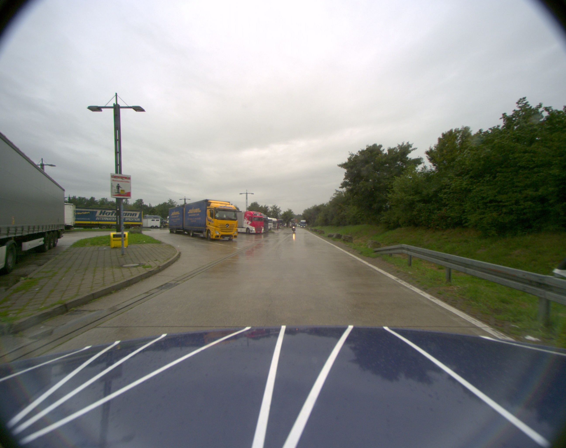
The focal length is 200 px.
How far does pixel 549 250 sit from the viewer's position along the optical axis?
5.76m

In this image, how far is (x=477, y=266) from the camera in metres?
6.82

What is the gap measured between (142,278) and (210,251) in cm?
659

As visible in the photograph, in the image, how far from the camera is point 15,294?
442 centimetres

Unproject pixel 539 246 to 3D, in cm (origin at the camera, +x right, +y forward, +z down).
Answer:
(779, 607, 61)

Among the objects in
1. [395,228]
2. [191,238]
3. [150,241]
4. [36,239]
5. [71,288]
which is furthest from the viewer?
[191,238]

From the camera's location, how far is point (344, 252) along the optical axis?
1147cm

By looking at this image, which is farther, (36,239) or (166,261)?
(36,239)

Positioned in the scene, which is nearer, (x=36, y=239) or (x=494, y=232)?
(x=494, y=232)

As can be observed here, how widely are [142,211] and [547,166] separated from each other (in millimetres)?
48839

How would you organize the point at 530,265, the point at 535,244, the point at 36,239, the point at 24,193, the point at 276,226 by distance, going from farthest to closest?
the point at 276,226
the point at 36,239
the point at 24,193
the point at 535,244
the point at 530,265

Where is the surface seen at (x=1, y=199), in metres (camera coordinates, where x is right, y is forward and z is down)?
(-7.87, 5.54, -0.75)

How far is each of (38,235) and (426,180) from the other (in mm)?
20336

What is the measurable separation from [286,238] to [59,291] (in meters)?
21.3

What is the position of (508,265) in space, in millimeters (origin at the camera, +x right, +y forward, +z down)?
(6825, 6059, 1201)

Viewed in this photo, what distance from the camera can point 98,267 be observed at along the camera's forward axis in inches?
282

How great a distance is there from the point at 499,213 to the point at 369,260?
16.1 feet

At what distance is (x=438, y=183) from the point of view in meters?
11.3

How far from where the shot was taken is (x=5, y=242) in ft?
19.0

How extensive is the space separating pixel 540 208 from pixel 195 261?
41.9 ft

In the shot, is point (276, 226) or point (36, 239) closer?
point (36, 239)

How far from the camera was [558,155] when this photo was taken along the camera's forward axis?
5.78 m

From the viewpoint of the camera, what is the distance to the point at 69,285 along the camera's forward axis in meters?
5.14
